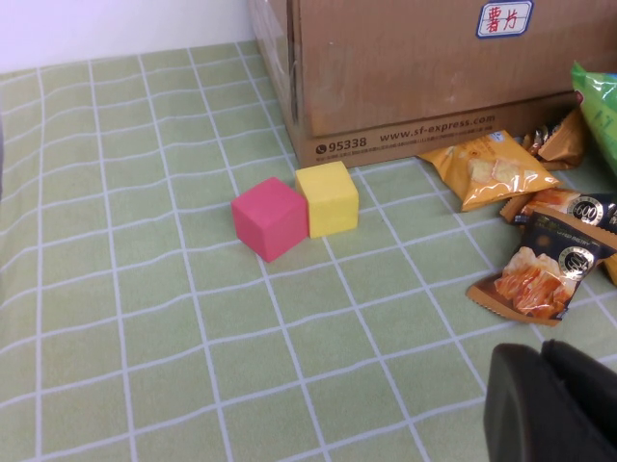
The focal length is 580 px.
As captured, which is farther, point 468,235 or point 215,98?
point 215,98

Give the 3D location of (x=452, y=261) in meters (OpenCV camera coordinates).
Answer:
(0.102, 0.015, 0.406)

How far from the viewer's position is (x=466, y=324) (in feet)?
1.211

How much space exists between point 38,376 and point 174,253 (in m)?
0.118

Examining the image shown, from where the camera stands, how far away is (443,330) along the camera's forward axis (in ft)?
1.203

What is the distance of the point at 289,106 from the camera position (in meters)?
0.462

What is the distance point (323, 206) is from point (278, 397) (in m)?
0.135

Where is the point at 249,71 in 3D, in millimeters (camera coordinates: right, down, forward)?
(-57, -169, 588)

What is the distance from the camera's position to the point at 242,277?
400 millimetres

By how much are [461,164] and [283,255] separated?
0.501ft

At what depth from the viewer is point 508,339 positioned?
361 millimetres

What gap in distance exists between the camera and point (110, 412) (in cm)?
33.4

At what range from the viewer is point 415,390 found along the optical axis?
339 mm

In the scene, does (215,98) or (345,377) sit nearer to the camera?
(345,377)

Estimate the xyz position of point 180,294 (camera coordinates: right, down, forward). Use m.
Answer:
(-0.084, 0.037, 0.392)

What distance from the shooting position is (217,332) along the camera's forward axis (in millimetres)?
369

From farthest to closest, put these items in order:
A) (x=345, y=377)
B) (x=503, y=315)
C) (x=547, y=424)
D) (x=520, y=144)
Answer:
1. (x=520, y=144)
2. (x=503, y=315)
3. (x=345, y=377)
4. (x=547, y=424)

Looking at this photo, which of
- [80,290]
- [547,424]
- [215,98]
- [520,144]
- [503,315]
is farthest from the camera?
[215,98]

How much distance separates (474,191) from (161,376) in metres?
0.251

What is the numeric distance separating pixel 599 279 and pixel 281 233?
21.5 cm

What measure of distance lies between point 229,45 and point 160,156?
19.3 cm

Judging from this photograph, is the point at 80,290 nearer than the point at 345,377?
No

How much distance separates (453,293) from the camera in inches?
15.23
